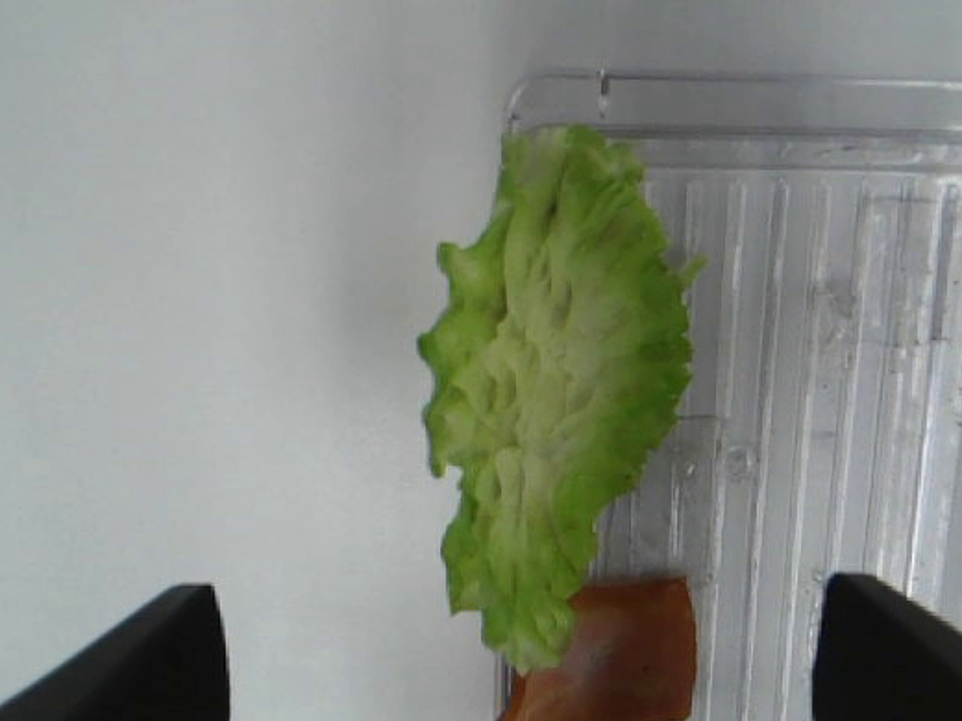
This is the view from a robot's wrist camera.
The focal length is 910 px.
* **side shift to align with the lettuce at (559, 387):** 1 cm to the right
* **the lettuce at (559, 387) z distance from camera:** 21 cm
